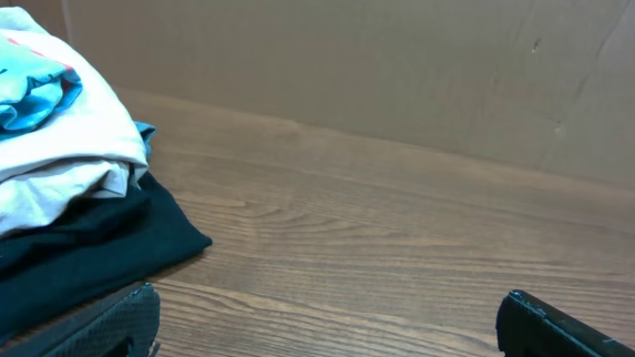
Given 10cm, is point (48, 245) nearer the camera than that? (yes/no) No.
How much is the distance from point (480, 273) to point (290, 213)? I'd say 21.0cm.
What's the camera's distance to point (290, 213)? Around 39.8cm.
